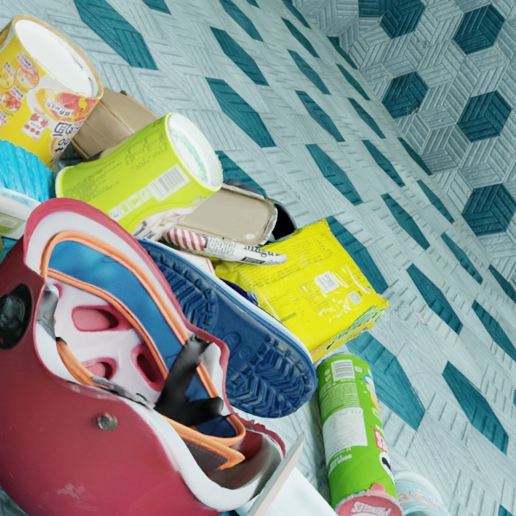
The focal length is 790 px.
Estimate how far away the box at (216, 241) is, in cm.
82.8
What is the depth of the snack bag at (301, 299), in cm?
94.8
